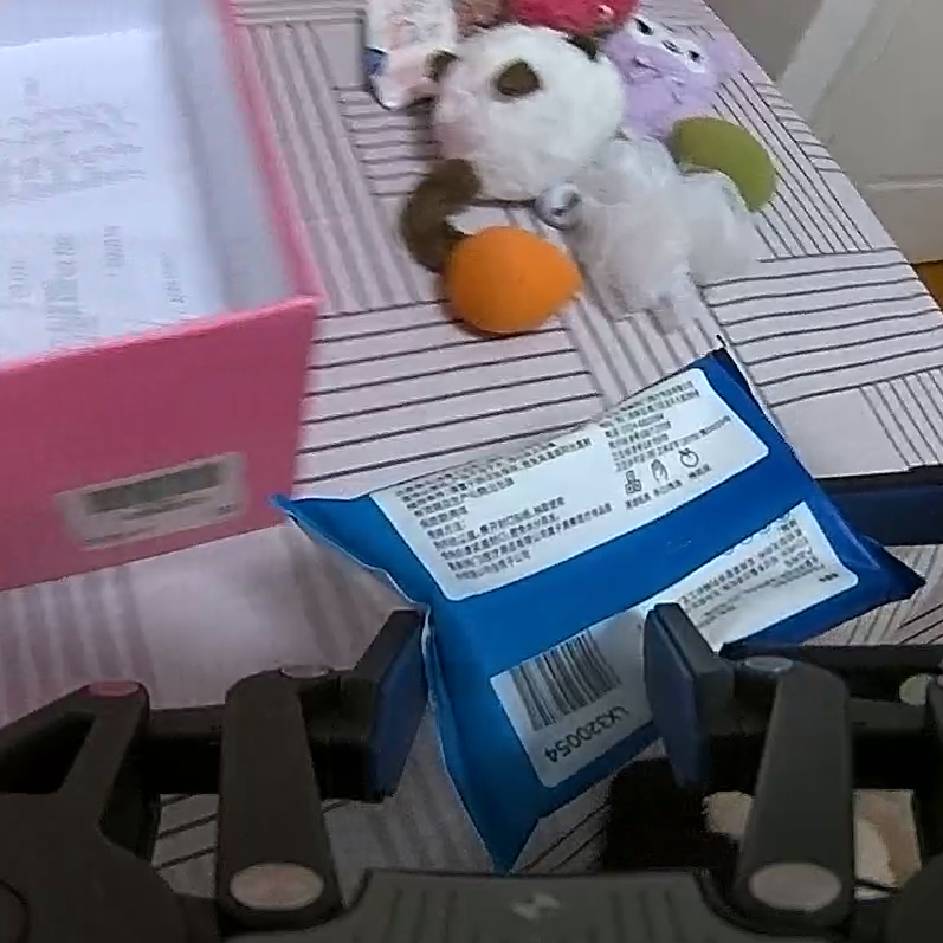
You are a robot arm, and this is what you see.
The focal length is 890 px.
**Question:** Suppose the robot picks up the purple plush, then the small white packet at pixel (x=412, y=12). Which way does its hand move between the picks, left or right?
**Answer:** Left.

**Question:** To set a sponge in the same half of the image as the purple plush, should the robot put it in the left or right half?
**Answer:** Right.

